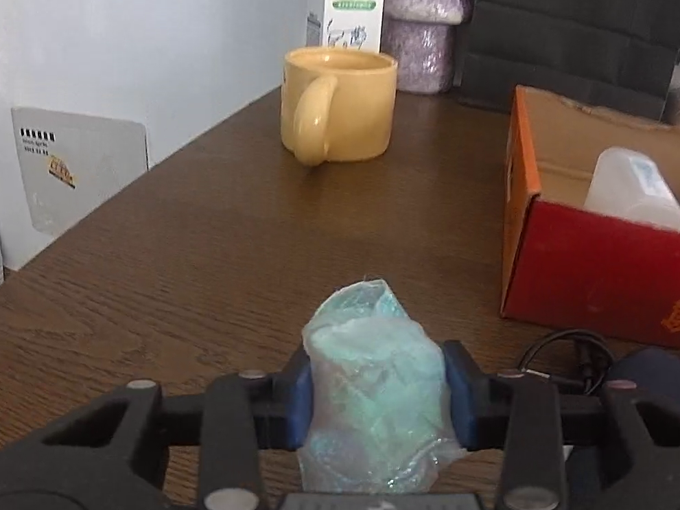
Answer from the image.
1. Does the yellow mug measure less than 20 centimeters in width? Answer yes or no.
yes
2. Taking the box seen at (660, 263) as the reference point, is the yellow mug to the right or to the left in the picture?
left
3. Picture-wise, is the yellow mug up or down from the crumpled pale green plastic bag seen at (372, 378)?
up
4. Is the crumpled pale green plastic bag seen at (372, 378) at a larger or smaller distance from the camera than the box seen at (660, 263)? Say farther or closer.
closer
5. The box seen at (660, 263) is the destination. Which way should the crumpled pale green plastic bag seen at (372, 378) be pushed: left or right?
right
6. Picture-wise, does getting the box seen at (660, 263) to the crumpled pale green plastic bag seen at (372, 378) require moving it down or up?
down
7. Relative to the crumpled pale green plastic bag seen at (372, 378), is the yellow mug farther from or closer to the camera?
farther
